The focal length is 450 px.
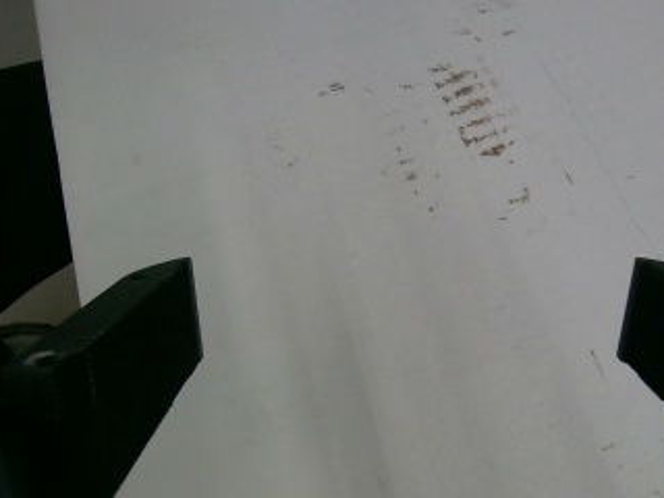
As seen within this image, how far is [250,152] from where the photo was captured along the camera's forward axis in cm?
26.1

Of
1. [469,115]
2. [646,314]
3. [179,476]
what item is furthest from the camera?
[469,115]

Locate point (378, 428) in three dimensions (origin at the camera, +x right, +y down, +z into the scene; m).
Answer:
(0.022, 0.085, 0.212)

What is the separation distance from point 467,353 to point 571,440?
64 millimetres

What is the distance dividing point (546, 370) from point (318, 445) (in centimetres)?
11.9

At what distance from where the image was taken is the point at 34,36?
3.403 feet

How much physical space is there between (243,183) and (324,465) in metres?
0.151

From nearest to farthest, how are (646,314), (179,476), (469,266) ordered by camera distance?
(646,314), (179,476), (469,266)

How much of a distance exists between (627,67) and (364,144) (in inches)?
7.40

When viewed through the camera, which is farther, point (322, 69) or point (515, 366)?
point (322, 69)

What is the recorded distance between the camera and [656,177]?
0.256 meters

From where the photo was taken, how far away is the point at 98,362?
0.068 metres

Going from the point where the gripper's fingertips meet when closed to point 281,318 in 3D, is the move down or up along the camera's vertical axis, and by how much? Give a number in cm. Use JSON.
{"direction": "down", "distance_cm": 2.7}

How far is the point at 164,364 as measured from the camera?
0.085m

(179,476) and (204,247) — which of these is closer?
(179,476)

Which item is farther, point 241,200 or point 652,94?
point 652,94

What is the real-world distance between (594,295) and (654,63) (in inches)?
6.90

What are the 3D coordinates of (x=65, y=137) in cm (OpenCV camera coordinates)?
(-14.9, -6.2, 26.4)

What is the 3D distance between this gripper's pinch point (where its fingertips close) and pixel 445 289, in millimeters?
130

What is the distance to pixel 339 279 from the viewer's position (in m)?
0.236

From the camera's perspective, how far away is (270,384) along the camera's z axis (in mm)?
219

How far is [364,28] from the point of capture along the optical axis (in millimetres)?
291

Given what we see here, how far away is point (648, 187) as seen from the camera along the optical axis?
25.3cm

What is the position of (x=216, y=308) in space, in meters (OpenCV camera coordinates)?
(-0.057, 0.030, 0.232)

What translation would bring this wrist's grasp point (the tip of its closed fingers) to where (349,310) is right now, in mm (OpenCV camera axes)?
(-9, 23, 120)

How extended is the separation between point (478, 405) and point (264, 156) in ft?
0.575

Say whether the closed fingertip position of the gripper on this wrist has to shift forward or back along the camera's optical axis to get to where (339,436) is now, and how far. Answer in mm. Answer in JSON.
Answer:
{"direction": "forward", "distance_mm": 100}
